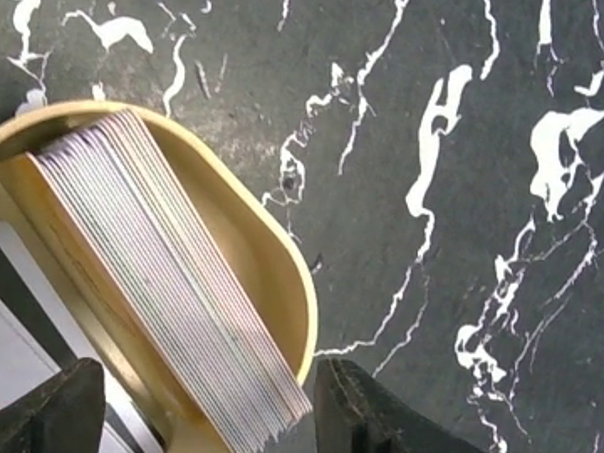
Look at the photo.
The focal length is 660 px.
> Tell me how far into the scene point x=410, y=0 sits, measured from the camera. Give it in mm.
220mm
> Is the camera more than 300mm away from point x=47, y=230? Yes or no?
No
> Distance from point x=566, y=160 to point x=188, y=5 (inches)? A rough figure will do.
6in
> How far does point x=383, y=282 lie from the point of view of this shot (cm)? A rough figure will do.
23cm
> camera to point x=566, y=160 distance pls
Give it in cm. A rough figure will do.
26cm
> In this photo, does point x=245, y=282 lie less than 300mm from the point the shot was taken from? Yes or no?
Yes
